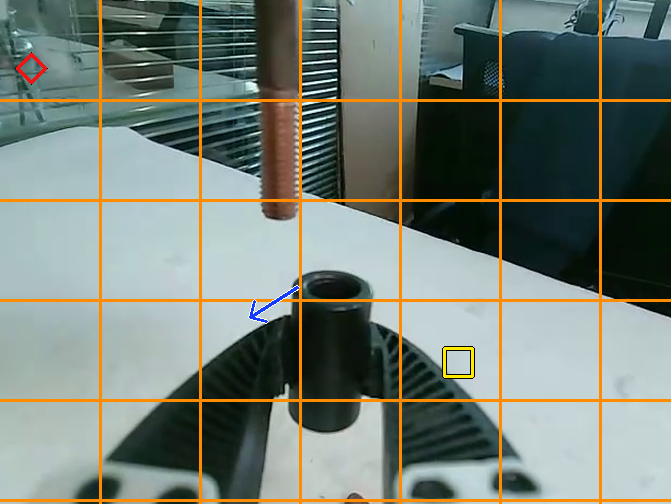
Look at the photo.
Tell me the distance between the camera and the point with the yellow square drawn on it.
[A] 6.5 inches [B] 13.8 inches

[B] 13.8 inches

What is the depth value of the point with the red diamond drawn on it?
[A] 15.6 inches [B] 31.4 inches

[B] 31.4 inches

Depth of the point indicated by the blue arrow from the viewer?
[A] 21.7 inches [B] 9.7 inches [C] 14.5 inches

[C] 14.5 inches

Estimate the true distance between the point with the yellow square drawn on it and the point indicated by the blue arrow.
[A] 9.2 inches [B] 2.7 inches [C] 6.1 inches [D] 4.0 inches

[C] 6.1 inches

